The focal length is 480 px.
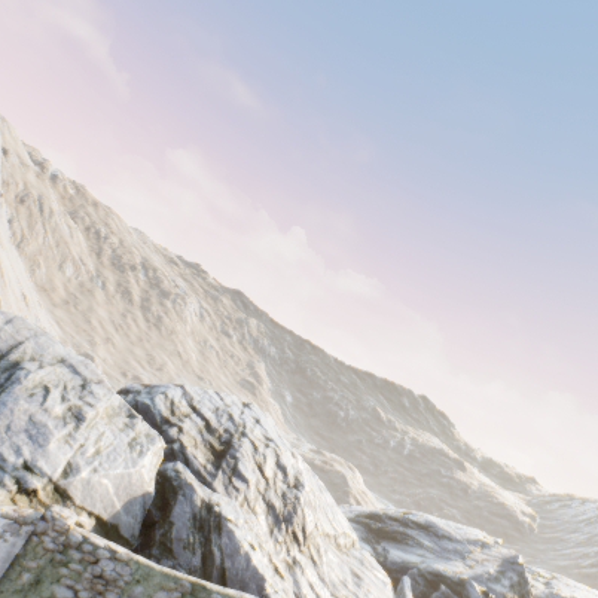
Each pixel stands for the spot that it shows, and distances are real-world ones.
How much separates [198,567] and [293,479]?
1032cm

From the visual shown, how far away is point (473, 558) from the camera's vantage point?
102ft

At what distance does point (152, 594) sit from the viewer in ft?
43.5

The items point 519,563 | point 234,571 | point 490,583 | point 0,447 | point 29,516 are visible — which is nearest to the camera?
point 29,516

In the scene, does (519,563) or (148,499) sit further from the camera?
(519,563)

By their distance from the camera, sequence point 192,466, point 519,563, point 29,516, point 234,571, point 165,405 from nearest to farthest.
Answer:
point 29,516 < point 234,571 < point 192,466 < point 165,405 < point 519,563

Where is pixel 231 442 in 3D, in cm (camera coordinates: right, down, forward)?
(-294, 661, 2392)

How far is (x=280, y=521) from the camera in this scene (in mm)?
22045

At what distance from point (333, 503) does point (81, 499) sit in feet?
69.8

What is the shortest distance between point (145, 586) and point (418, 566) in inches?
824

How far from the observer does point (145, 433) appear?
18270 millimetres

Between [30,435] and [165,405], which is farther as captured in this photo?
[165,405]

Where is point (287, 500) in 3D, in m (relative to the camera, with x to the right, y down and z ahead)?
(-0.26, 9.27, 23.68)

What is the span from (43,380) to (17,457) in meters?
3.53

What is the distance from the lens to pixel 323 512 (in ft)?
96.3

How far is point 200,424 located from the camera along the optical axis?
23858 mm

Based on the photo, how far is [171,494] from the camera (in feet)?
57.8

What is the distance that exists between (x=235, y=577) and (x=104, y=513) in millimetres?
4455

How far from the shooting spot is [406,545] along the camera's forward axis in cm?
3299

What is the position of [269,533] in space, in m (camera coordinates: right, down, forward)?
(-0.96, 9.54, 21.17)

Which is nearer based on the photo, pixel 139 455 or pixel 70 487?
pixel 70 487

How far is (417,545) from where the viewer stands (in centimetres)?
3271

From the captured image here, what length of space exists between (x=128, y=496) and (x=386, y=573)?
18201 mm
